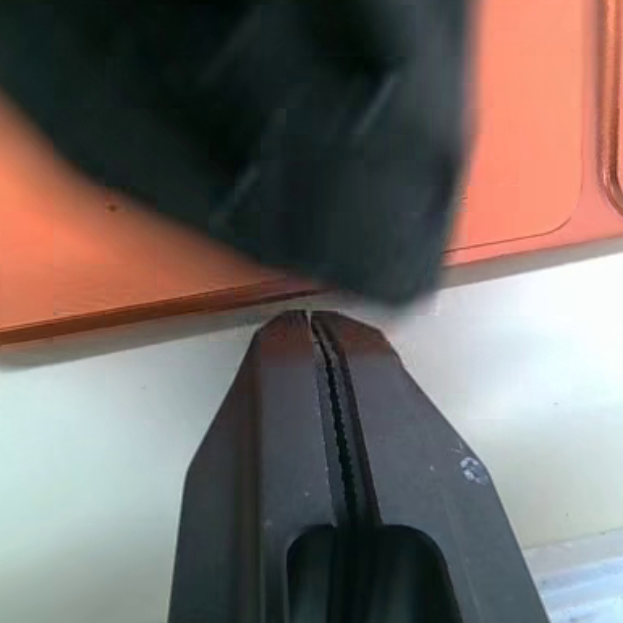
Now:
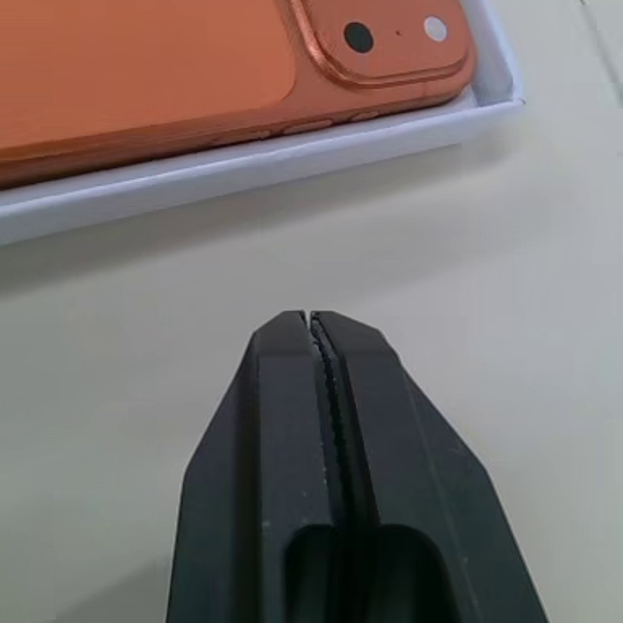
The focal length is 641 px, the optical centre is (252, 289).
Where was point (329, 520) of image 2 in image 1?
on the gripper
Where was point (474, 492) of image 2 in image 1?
on the gripper
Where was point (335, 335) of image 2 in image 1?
on the gripper
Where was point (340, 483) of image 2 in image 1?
on the gripper
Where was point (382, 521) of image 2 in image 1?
on the gripper
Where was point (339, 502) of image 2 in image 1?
on the gripper
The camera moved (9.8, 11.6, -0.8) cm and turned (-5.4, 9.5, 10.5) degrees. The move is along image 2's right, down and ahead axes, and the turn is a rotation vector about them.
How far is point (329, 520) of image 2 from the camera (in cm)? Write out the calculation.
Match in image 1: it moves with the camera, so can't triangulate
Estimated depth ≈ 5.8 cm
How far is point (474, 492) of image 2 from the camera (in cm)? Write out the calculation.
Match in image 1: it moves with the camera, so can't triangulate
Estimated depth ≈ 6.4 cm
